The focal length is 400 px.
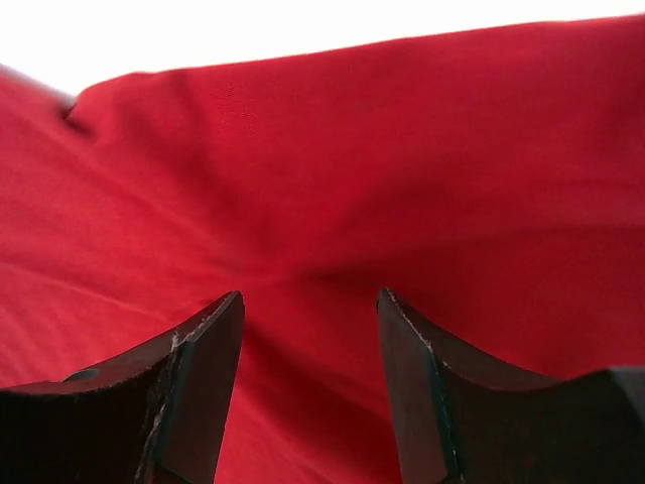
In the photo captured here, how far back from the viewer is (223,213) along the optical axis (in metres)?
0.179

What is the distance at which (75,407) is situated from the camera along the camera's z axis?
4.9 centimetres

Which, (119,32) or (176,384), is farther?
(119,32)

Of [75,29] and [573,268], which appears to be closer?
[573,268]

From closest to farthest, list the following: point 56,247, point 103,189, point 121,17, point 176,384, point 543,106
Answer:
point 176,384 → point 543,106 → point 121,17 → point 103,189 → point 56,247

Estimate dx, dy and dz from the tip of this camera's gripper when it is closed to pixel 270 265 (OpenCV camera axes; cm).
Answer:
(-1.9, -1.0, 3.1)

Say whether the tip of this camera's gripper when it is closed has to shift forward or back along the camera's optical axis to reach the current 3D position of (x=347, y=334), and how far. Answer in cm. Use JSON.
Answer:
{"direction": "forward", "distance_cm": 2.6}

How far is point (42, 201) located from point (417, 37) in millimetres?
221

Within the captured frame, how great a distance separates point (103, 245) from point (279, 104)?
0.447ft

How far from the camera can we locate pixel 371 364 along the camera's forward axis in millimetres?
175

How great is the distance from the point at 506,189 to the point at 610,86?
0.039m

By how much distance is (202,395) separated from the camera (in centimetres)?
9.8

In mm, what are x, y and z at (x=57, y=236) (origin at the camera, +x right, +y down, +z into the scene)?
(-157, -5, 233)

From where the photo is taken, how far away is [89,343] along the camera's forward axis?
0.255 meters

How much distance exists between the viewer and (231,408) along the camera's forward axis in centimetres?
22.1

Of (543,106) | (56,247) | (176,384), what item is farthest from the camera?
(56,247)

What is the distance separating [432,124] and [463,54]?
0.075ft

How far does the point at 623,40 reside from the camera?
0.109 metres

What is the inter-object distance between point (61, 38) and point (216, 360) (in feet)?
0.582

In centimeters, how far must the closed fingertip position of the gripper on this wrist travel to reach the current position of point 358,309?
3.0

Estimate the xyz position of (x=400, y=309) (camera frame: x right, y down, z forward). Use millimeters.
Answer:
(22, 19, 118)

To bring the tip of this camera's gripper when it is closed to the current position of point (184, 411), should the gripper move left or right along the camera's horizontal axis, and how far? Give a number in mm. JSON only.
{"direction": "left", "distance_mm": 25}

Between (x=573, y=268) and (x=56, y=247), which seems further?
(x=56, y=247)

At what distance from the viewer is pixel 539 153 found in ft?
0.410

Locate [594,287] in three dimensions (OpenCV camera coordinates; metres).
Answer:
(0.090, 0.014, 0.131)

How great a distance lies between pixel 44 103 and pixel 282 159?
5.46 inches

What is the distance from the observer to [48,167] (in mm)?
215
